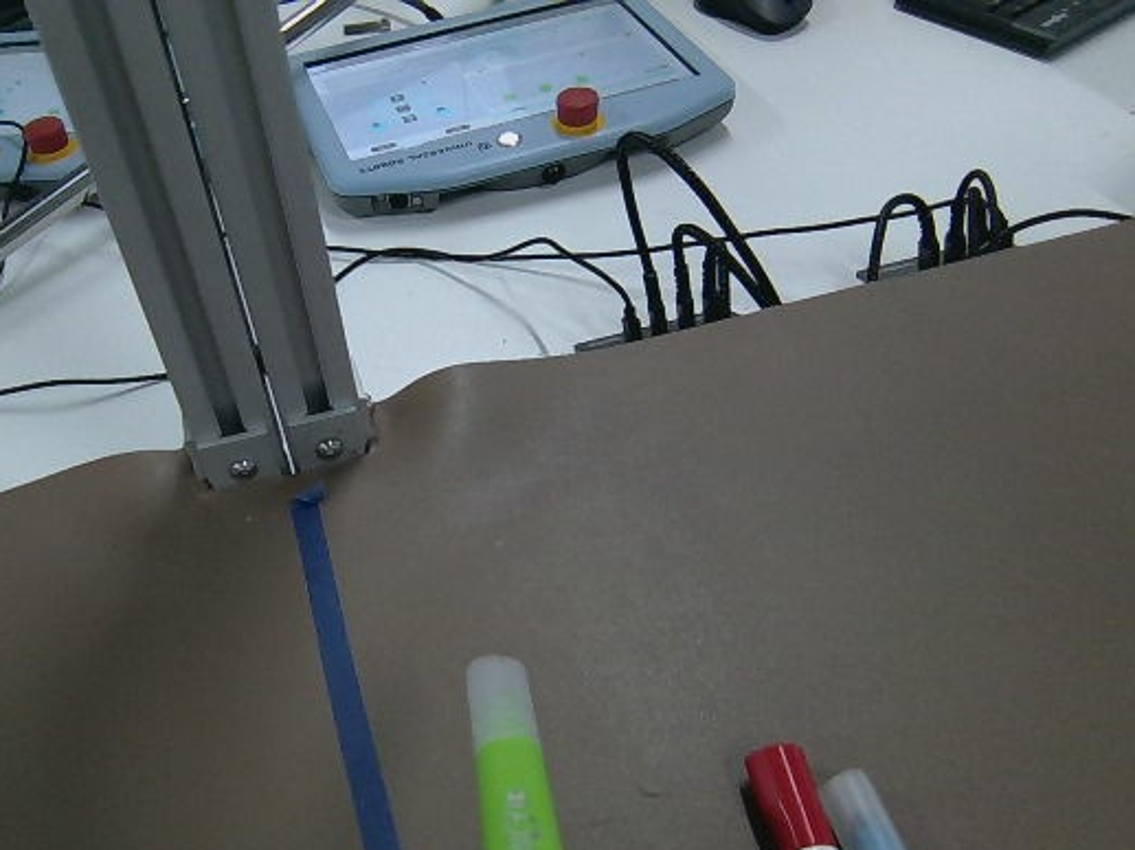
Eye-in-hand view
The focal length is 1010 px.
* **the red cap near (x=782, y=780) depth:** 11 inches
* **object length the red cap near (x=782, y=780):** 1 inch
